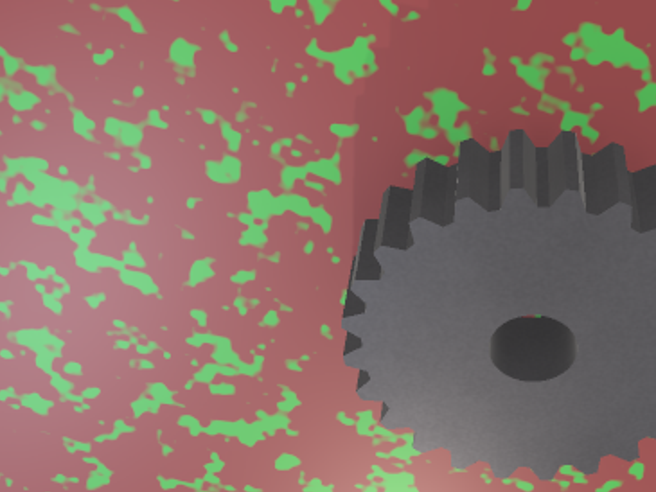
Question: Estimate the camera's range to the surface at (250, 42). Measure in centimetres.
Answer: 17.3

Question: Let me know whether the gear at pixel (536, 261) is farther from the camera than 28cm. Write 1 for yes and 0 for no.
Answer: 0

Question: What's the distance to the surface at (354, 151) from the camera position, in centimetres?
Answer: 18.2

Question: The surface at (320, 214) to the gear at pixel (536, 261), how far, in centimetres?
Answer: 3.9

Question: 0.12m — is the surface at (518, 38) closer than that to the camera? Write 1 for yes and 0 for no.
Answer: 0

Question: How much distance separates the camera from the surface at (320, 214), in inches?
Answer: 7.5

